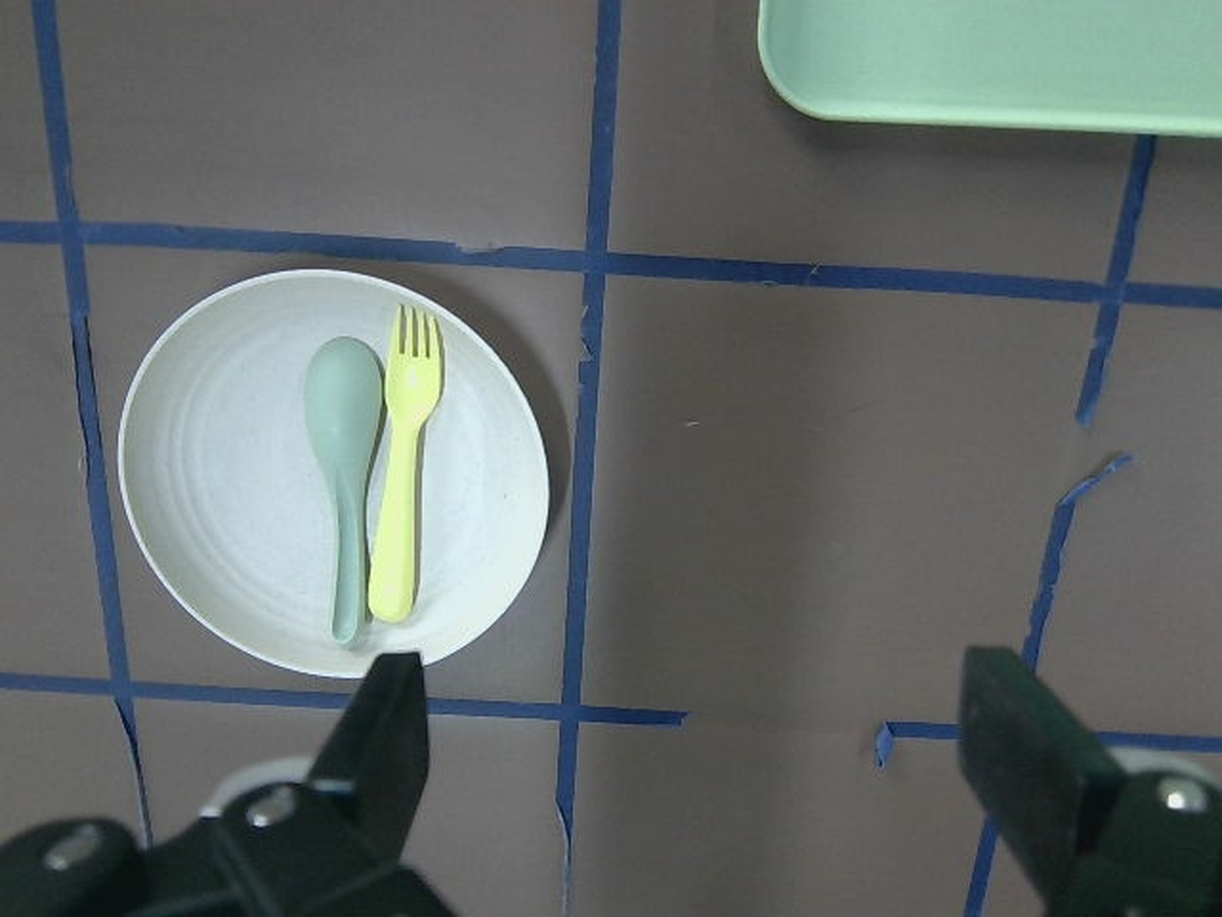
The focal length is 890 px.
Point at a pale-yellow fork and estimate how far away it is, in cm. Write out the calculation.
Position in the image: (401, 480)
Opposite edges: (395, 622), (420, 310)
Apparent size = √((420 − 395)² + (622 − 310)²) = 313 px
Actual size ≈ 15.6 cm
Depth = focal length × actual size ÷ apparent size = 890 × 15.6 ÷ 313 = 44.4 cm
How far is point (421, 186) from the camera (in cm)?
39.9
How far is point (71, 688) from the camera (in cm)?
47.6
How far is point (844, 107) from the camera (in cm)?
38.1
